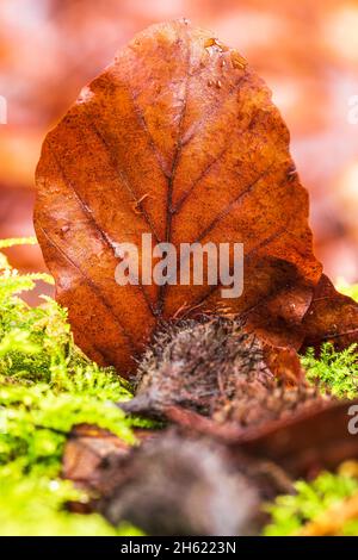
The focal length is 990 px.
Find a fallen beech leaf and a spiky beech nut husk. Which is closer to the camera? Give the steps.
Fallen beech leaf: pixel (176, 192), depth: about 16.9 cm
Spiky beech nut husk: pixel (214, 374), depth: about 14.6 cm
Compare the depths: 14.6 < 16.9
Closer: spiky beech nut husk
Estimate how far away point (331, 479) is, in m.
0.124
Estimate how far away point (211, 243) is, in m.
0.168
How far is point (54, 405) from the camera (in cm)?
13.7
